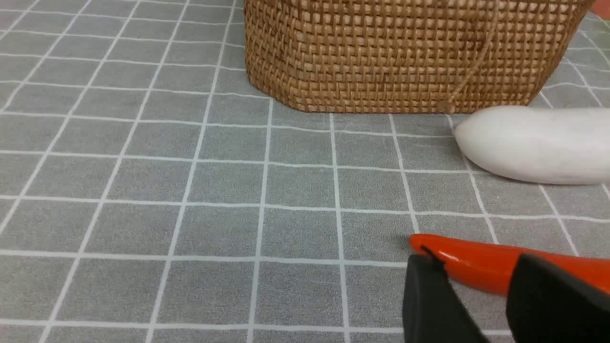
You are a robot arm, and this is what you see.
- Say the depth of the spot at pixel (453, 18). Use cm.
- 30.2 cm
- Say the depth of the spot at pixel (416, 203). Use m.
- 0.283 m
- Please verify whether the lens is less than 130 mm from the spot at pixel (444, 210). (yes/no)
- no
